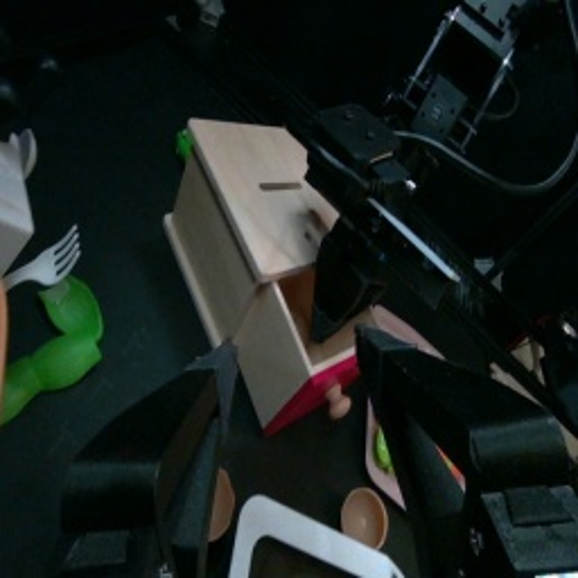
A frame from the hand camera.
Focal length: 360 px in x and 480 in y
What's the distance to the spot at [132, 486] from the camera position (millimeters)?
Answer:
69mm
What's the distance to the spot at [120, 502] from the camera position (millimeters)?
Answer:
69mm
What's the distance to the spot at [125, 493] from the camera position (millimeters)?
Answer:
69mm
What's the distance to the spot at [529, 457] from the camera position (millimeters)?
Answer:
71mm
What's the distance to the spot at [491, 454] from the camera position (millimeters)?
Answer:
71mm
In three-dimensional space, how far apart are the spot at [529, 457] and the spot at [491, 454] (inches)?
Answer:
0.3in
